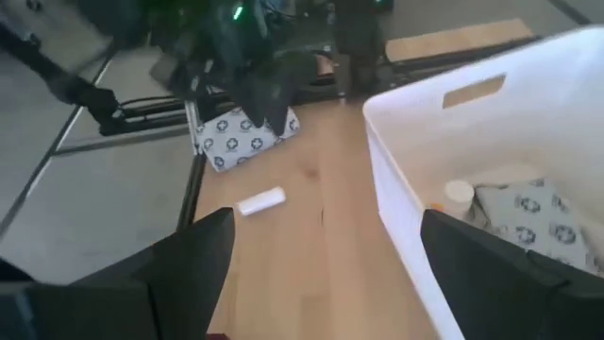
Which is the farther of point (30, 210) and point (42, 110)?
point (42, 110)

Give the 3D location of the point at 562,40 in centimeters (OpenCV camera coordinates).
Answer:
(29.3, -14.6, 33.9)

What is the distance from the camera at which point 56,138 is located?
216.6 cm

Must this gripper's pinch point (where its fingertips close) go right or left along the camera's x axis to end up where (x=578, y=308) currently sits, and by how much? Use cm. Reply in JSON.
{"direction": "right", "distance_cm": 3.8}

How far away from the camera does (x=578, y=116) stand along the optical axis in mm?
409

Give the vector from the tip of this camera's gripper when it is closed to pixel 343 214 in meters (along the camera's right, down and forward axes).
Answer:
(0.057, 0.054, 0.388)

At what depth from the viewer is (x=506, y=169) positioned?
485 millimetres

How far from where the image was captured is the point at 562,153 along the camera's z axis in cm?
45.3

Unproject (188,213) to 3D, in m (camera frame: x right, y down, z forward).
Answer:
(-0.209, 0.080, 0.558)

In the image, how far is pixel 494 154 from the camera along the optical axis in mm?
470

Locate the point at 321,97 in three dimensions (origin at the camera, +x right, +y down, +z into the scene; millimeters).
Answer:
(42, -160, 675)

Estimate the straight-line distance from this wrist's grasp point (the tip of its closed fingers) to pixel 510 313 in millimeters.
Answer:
57

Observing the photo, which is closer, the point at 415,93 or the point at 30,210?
the point at 415,93

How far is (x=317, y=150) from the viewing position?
0.591 m

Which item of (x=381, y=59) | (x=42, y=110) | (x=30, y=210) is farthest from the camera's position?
(x=42, y=110)

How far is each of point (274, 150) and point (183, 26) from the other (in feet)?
1.300

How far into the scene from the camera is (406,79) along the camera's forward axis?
2.120 ft

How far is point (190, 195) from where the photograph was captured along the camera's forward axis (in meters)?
0.585

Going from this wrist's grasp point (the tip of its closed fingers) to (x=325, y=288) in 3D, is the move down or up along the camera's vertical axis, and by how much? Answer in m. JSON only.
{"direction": "down", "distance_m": 0.150}

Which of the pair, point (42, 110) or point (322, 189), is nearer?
point (322, 189)

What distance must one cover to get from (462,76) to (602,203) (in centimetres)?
25.0

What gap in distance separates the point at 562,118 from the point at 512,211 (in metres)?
0.151

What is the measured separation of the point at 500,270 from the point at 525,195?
0.449 m

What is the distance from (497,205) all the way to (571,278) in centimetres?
43.1

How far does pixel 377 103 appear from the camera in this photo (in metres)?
0.343

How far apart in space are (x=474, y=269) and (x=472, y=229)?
11 millimetres

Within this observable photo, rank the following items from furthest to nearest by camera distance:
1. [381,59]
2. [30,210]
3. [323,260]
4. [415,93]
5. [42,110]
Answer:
[42,110], [30,210], [381,59], [323,260], [415,93]
